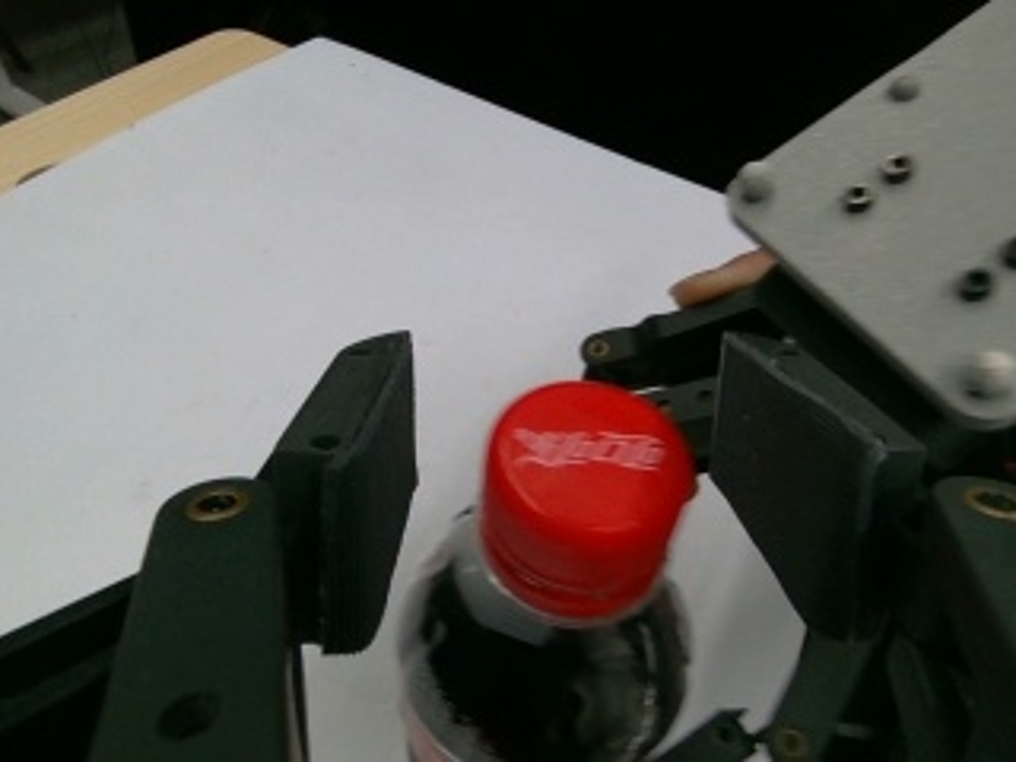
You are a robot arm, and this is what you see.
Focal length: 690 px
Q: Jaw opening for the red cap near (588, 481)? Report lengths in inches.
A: It measures about 1.2 inches.
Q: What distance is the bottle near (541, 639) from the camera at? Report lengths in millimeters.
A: 123 millimeters.
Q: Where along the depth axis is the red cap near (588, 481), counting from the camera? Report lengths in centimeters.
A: Estimated at 10.8 centimeters.
